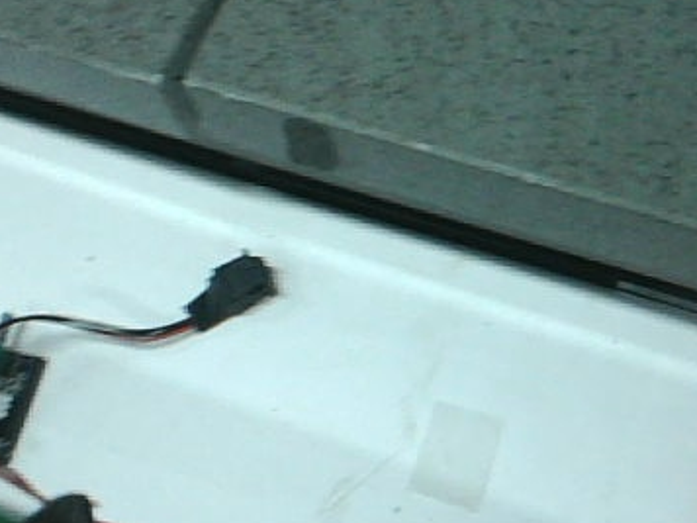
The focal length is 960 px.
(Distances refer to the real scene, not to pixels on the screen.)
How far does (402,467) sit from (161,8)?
0.206 m

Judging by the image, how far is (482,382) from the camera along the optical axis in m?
0.402

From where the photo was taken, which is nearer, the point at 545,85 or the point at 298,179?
the point at 545,85

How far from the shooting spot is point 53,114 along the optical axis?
49.1cm

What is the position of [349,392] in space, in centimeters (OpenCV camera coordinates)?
(0.0, 5.6, 40.8)

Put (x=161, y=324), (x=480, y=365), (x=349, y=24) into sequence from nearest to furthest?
(x=349, y=24) < (x=480, y=365) < (x=161, y=324)

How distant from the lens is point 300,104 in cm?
35.9

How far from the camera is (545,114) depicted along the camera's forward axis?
0.342m

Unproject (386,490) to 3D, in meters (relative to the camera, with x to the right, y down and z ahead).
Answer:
(0.015, 0.093, 0.387)

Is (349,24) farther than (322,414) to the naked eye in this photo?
No

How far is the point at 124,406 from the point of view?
0.419 metres

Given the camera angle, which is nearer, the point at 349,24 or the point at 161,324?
the point at 349,24

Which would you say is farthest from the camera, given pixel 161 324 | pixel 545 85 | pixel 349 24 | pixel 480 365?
pixel 161 324

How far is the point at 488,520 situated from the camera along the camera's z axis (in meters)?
0.376

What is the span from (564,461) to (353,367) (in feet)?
0.318

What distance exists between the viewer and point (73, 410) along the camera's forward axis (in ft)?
1.381

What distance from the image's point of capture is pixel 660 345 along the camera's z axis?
397 mm

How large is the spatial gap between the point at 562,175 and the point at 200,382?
0.601 feet

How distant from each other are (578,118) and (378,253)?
125 mm

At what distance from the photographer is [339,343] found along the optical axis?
1.373ft

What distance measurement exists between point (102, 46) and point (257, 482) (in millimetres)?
184

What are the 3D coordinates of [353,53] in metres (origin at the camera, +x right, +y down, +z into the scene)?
(0.002, -0.078, 0.365)

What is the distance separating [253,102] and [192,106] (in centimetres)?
3.3
